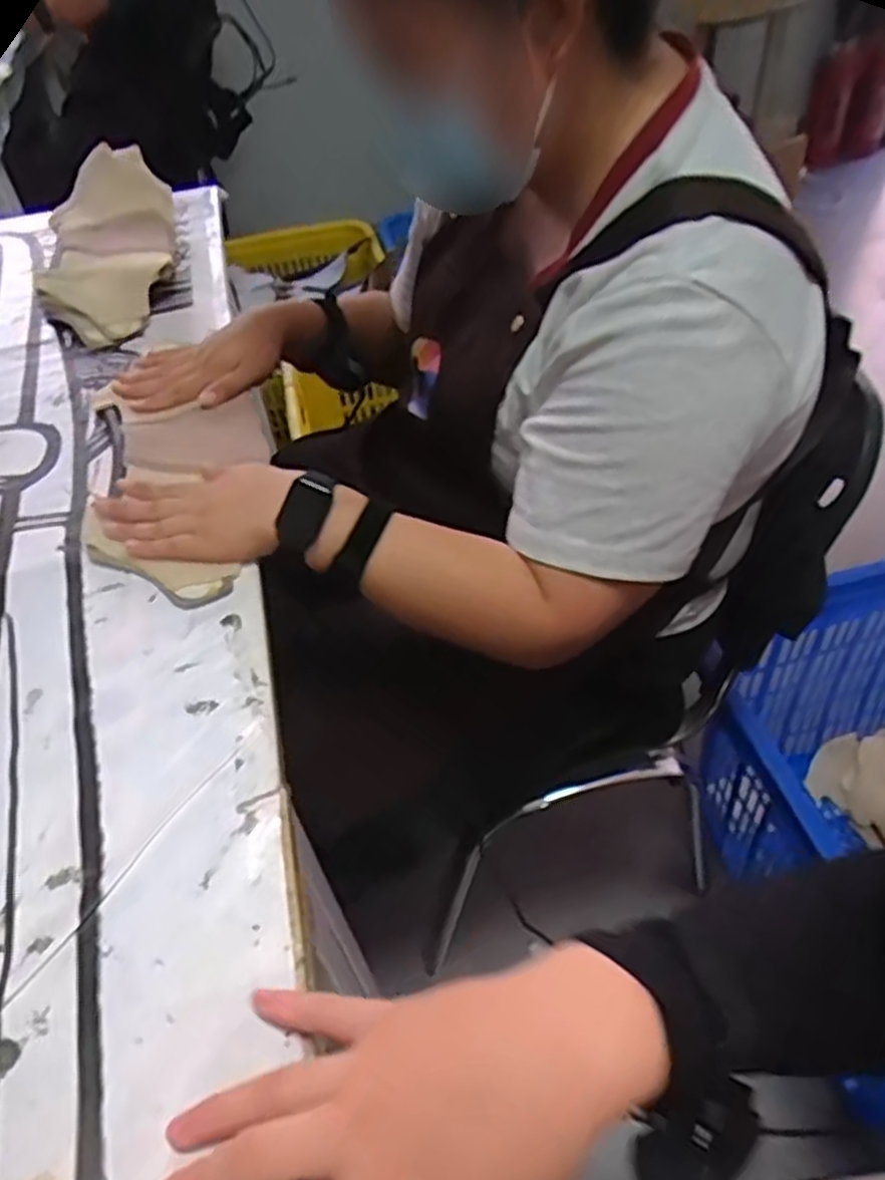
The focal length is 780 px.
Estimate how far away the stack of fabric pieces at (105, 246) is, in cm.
85.9
